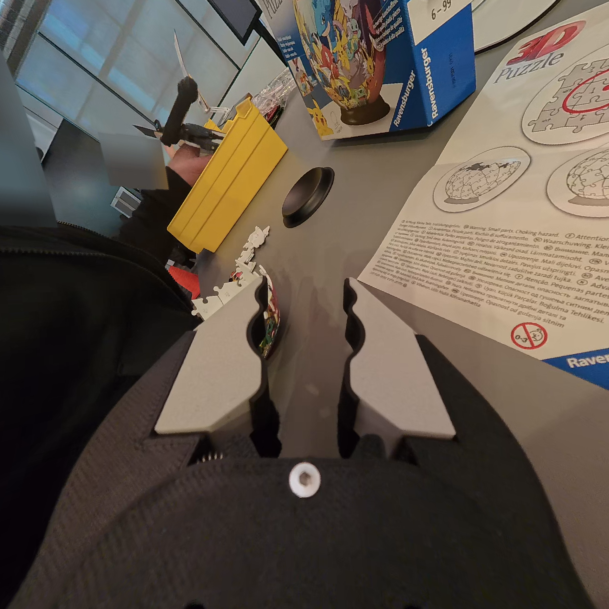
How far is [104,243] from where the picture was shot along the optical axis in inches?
11.30

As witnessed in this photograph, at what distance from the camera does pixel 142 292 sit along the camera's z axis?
292 mm

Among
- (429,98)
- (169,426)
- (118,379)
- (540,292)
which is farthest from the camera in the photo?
(118,379)

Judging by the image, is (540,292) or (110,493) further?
(540,292)

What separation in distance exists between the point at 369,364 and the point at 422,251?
0.118 metres

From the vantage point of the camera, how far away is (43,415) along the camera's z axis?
180 millimetres

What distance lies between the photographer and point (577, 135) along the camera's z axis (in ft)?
0.425

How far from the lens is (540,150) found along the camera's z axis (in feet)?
0.459

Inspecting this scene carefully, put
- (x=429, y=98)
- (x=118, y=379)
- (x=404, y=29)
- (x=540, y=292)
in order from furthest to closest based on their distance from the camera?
(x=118, y=379) > (x=429, y=98) > (x=404, y=29) > (x=540, y=292)

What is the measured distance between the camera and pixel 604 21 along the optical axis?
14.5 cm

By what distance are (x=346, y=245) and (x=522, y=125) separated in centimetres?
13.3

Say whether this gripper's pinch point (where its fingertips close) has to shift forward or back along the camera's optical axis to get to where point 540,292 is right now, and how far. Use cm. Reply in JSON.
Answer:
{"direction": "back", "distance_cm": 4.0}

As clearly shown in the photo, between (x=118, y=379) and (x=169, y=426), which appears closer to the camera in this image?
(x=169, y=426)

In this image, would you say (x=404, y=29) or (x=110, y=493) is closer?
(x=110, y=493)

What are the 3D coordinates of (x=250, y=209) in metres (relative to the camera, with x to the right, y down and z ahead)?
(-0.110, -0.193, 0.518)

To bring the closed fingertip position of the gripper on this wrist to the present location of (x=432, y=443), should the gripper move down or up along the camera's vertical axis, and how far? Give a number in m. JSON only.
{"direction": "down", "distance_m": 0.048}

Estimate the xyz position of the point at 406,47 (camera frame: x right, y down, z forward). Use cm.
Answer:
(6.8, -17.3, 17.1)

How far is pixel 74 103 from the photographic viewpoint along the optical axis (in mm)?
3616

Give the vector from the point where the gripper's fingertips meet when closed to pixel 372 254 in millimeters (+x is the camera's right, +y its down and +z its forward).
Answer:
(54, -25, 49)

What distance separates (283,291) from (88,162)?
12.060ft

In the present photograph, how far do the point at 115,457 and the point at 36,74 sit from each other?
568.3cm

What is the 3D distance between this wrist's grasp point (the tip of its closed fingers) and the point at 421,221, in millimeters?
97

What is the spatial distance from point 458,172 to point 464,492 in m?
0.192

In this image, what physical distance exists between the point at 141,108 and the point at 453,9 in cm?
540.4

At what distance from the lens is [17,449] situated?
0.178 m

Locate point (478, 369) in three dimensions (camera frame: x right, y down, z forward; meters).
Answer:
(0.080, 0.030, 0.117)

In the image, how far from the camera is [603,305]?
0.096 m
